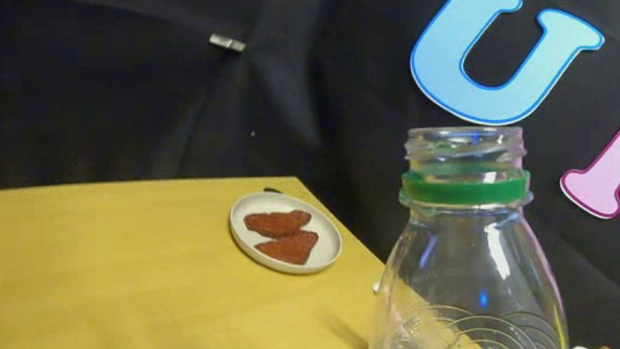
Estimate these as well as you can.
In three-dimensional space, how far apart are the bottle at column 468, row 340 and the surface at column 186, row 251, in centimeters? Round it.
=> approximately 56 cm
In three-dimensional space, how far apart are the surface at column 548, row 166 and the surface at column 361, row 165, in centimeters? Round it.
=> approximately 38 cm
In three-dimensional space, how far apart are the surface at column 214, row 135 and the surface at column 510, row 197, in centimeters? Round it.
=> approximately 108 cm
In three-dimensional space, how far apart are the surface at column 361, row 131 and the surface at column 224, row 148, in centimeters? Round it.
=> approximately 47 cm
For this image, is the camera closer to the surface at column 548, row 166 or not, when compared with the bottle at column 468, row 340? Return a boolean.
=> false
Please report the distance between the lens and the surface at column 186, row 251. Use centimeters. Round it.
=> approximately 58 cm
